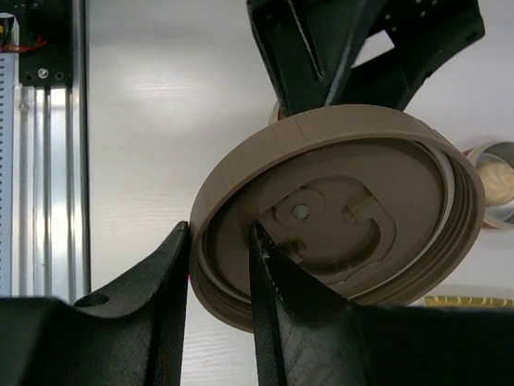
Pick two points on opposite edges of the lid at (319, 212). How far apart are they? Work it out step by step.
Physical size ≈ 10.3 cm
Opposite edges: (195, 233), (481, 186)
Size in pixels = √((481 - 195)² + (233 - 186)²) = 290 px
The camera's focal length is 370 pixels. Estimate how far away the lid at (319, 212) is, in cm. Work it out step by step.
Distance from the camera = focal length × physical size / size in pixels = 370 × 10.3 / 290 = 13.1 cm
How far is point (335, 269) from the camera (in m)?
0.166
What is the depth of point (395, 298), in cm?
16.8
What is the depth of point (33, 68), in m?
0.495
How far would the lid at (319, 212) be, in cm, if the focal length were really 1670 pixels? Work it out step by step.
Distance from the camera = focal length × physical size / size in pixels = 1670 × 10.3 / 290 = 59.3 cm
